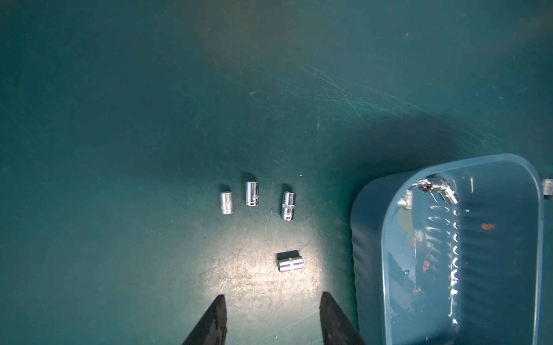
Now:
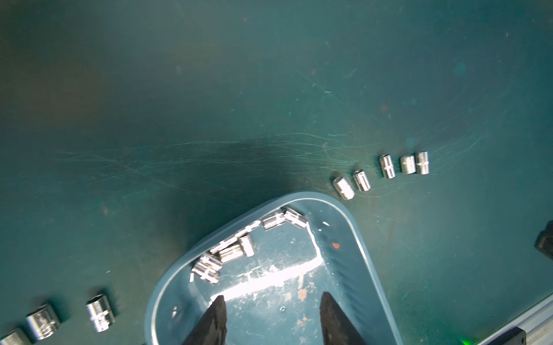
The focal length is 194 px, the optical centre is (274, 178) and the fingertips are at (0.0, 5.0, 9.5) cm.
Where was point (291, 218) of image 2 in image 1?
[448, 191]
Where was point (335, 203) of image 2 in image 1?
[534, 174]
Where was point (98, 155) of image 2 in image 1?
[330, 78]
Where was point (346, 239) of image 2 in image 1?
[516, 218]
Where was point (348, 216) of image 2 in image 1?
[540, 190]
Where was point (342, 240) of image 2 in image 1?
[504, 220]
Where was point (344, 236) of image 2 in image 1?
[516, 214]
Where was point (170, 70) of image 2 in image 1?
[400, 34]
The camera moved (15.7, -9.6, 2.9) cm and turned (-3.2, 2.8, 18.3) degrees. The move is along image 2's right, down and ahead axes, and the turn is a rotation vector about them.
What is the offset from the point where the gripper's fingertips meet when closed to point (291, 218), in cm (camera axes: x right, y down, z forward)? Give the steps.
Match in image 1: (448, 191)
Lens distortion: small
Without the rotation = (448, 191) rotated by (3.2, -2.8, -18.3) degrees = (426, 128)
Disparity in x = 426 - 291 = 135 px
Pixels from centre = 426 - 274 = 152 px
Depth = (focal length · move right - pixels from centre · move ahead) / disparity = (194 · 15.7 - 152 · 2.9) / 135 = (3045.8 - 440.8) / 135 = 2605 / 135 = 19.3 cm
Right of the camera ≈ 1.8 cm
Down from the camera ≈ 3.8 cm
From the fingertips = (right, down, depth) - fingertips = (1.8, 3.8, 19.3) - (0.0, 5.0, 9.5) = (1.8, -1.2, 9.8) cm
Between the fingers? no
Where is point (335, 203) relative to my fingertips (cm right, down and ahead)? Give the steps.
Match in image 1: (534, 174)
Lens distortion: small
Without the rotation = (534, 174) rotated by (3.2, -2.8, -18.3) degrees = (497, 88)
Disparity in x = 497 - 335 = 162 px
Pixels from centre = 497 - 274 = 223 px
Depth = (focal length · move right - pixels from centre · move ahead) / disparity = (194 · 15.7 - 223 · 2.9) / 162 = (3045.8 - 646.7) / 162 = 2399.1 / 162 = 14.8 cm
Right of the camera = (x - centre x) · depth / focal length = (335 - 274) · 14.8 / 194 = 4.7 cm
Down from the camera = (y - centre y) · depth / focal length = (203 - 178) · 14.8 / 194 = 1.9 cm
From the fingertips = (right, down, depth) - fingertips = (4.7, 1.9, 14.8) - (0.0, 5.0, 9.5) = (4.7, -3.1, 5.3) cm
Between the fingers? no
